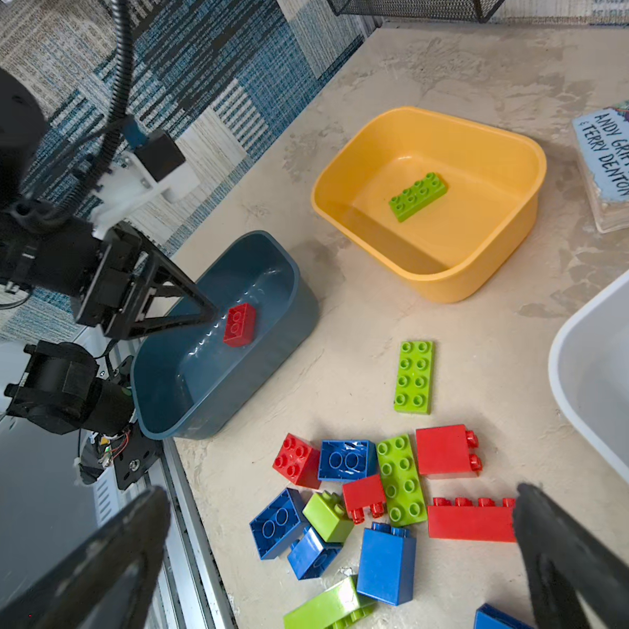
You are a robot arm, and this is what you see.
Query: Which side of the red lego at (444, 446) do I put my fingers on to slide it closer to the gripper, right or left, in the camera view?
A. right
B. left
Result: A
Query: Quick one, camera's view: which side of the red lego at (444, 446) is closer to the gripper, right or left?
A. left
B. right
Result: A
